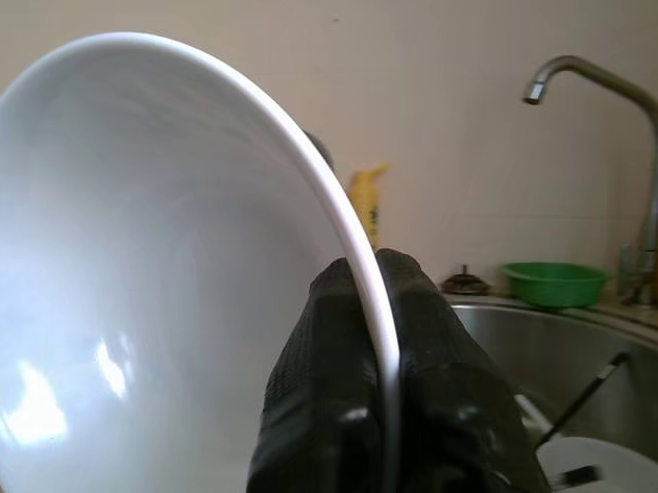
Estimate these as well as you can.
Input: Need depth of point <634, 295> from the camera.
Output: About 59.2 centimetres.
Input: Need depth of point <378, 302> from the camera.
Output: About 6.3 centimetres.
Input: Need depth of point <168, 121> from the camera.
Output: About 10.4 centimetres.
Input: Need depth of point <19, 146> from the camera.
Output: About 11.0 centimetres.
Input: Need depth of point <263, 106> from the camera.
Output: About 6.6 centimetres.
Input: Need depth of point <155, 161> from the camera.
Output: About 11.8 centimetres.
